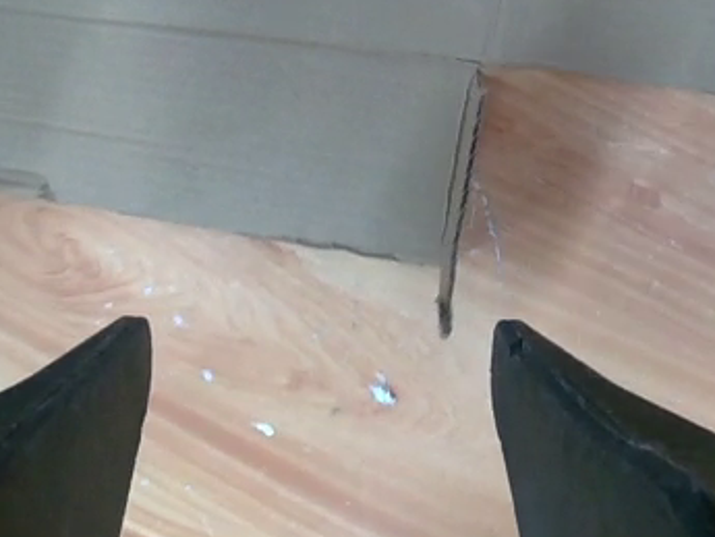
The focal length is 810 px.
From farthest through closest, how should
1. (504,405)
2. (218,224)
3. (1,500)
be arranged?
(218,224) → (504,405) → (1,500)

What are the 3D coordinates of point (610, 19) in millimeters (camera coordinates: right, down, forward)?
(65, -64, 208)

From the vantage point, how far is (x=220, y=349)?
264 mm

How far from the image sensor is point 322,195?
0.239m

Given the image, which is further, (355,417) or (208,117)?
(355,417)

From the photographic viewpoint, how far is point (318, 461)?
27.2 cm

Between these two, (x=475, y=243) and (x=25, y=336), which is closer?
(x=475, y=243)

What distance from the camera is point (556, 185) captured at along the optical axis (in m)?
0.225

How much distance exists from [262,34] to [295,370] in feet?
0.347

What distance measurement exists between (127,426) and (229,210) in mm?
120

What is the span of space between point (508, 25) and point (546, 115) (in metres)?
0.026

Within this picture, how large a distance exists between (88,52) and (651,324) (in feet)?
0.604

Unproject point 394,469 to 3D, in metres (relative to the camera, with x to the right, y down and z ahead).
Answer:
(0.012, 0.065, 0.267)

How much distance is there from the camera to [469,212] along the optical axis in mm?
233

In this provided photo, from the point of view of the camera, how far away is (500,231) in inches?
9.16

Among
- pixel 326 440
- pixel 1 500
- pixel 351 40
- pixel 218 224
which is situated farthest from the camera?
pixel 326 440

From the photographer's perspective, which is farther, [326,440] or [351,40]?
[326,440]

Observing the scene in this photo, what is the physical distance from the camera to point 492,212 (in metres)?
0.232

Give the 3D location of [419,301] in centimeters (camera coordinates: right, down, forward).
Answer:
(1.9, 1.0, 24.5)

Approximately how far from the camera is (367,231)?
240mm

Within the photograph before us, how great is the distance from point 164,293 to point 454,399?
99 mm

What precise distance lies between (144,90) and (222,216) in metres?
0.045

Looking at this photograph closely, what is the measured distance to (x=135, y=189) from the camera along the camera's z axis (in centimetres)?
25.0
